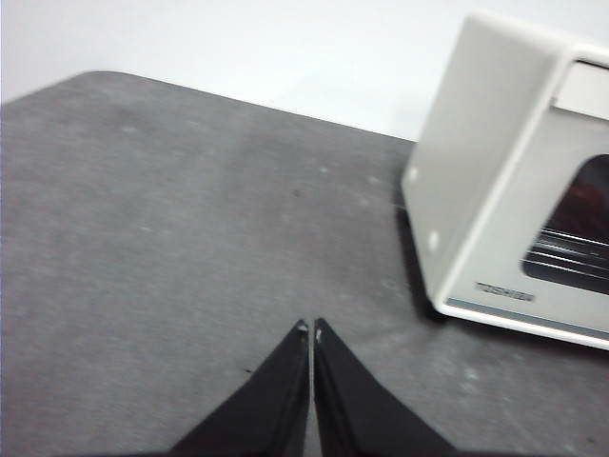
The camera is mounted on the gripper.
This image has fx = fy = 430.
Work out how far the spot at pixel x=291, y=220 is from the camera's viewpoint. (in centimetres) Tell me briefly.
Close to 41.2 cm.
What is the depth value of the spot at pixel x=472, y=204 (centimetres)? Answer in a sentence.
I'd estimate 27.1 cm.
delta depth the spot at pixel x=238, y=111 vs the spot at pixel x=269, y=301 (centimetres)? Tell me briefly.
By about 32.9 cm.
From where this photo was taken, how far away is the spot at pixel x=334, y=73 (centimetres)? Answer in a sentence.
I'd say 65.4 cm.
Find the distance between the spot at pixel x=428, y=132 and the camera. (in centimetres) Answer in a sentence.
The camera is 39.6 cm from the spot at pixel x=428, y=132.
